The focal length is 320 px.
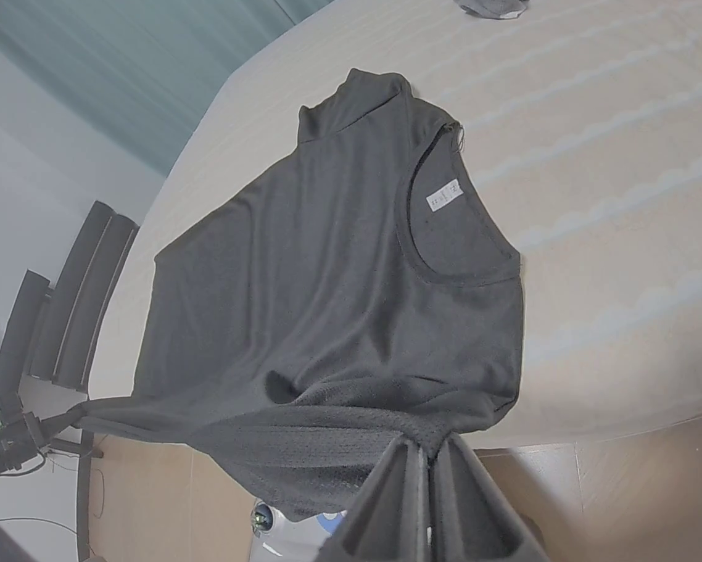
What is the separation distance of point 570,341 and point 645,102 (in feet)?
0.736

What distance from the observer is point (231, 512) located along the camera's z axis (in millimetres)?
840

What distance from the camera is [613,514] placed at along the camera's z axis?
0.329m

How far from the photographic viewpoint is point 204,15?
1337mm

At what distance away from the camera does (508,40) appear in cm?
30.8

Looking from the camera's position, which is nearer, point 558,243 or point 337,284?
point 558,243

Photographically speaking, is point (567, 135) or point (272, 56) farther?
point (272, 56)

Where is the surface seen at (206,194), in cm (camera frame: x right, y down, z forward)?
(-30.8, -17.6, 64.9)

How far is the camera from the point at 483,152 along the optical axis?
0.260 m

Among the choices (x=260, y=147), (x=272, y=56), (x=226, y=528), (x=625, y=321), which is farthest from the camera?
(x=272, y=56)

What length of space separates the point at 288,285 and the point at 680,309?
335mm

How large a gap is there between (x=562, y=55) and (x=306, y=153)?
35.1 cm

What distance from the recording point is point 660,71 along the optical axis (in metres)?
0.170

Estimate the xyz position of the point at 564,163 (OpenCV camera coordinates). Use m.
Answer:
(0.166, -0.094, 0.207)

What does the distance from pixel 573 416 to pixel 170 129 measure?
8.767 feet

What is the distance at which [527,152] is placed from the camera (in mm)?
232

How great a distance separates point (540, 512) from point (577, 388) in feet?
1.467

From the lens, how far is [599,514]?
1.126 feet

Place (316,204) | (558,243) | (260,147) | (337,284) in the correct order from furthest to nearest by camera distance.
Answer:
(260,147), (316,204), (337,284), (558,243)

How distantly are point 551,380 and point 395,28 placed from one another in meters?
0.645

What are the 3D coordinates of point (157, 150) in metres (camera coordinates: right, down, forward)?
(-1.543, -0.976, 2.264)

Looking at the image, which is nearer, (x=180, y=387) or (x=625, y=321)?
(x=625, y=321)

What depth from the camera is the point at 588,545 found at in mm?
331
